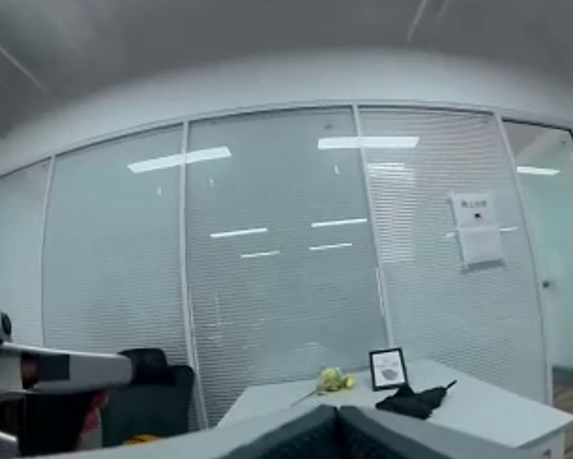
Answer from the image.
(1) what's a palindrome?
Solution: A palindrome is a word or phrase that reads the same forwards and backwards, like "level".
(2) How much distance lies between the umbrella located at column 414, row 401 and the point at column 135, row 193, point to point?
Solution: Roughly 1.87 meters
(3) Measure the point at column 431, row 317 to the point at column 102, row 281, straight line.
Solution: Roughly 2.00 meters
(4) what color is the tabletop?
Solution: White
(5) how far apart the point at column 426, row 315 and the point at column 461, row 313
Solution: Roughly 0.24 meters
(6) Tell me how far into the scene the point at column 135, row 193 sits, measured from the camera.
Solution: Roughly 1.76 meters
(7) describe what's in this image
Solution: A wrist or gripper camera view of an office with a few items on a table, a dark chair to the left, and a glass partition behind them.
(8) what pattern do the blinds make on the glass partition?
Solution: Thin horizontal stripes
